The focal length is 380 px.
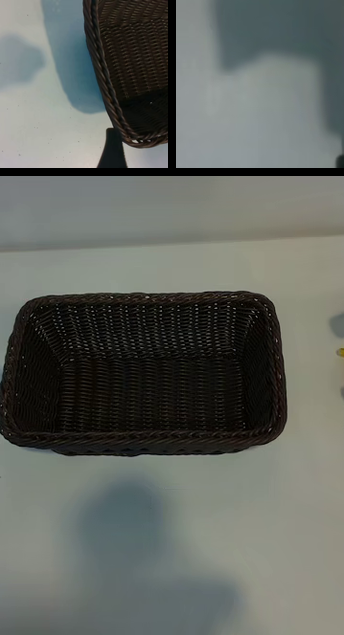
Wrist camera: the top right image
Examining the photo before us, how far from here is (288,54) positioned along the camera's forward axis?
10.6 centimetres

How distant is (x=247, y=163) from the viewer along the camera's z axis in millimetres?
116

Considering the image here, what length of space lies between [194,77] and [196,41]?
0.01 m

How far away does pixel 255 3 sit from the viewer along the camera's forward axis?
0.10 meters

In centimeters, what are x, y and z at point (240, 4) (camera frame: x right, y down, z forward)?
(-0.5, -2.1, 10.1)

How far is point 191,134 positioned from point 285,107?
2.8 cm

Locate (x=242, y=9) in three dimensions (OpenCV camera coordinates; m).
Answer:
(-0.005, -0.020, 0.101)

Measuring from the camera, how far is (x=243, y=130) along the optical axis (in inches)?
4.45

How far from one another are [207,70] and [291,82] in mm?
24

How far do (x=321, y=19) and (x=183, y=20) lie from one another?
3.7 centimetres

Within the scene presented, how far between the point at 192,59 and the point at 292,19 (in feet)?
0.10

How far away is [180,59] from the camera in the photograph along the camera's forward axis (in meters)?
0.11

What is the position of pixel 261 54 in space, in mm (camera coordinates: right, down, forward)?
(0, -8, 105)

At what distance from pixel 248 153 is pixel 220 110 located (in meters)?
0.02

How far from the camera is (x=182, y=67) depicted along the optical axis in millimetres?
107

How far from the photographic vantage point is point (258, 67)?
0.11 m

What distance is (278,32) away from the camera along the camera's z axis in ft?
0.34

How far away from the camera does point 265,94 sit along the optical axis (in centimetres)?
10.9
